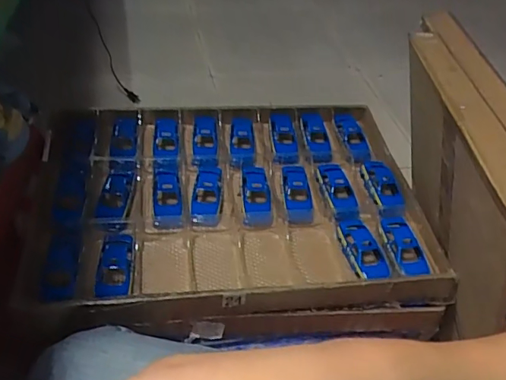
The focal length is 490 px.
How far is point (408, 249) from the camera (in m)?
0.817
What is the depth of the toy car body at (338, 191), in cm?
90.7
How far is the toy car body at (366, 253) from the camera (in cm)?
81.6
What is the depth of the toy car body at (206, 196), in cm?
86.7
